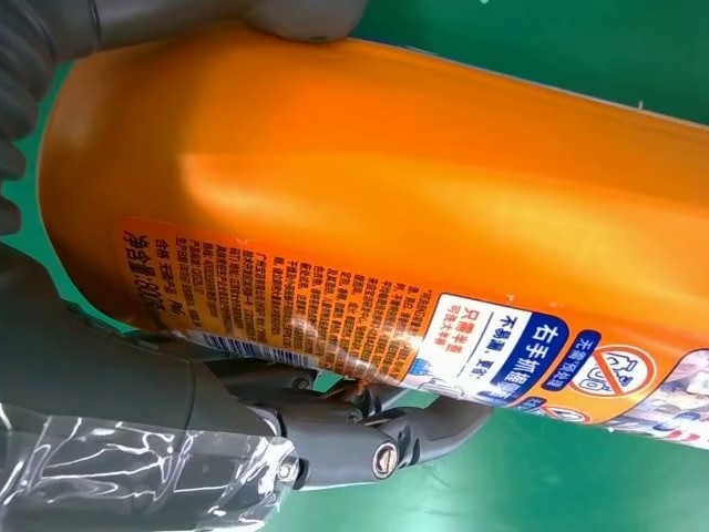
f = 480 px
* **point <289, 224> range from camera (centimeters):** 8.7
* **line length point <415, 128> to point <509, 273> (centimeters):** 3.2
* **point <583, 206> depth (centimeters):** 8.4
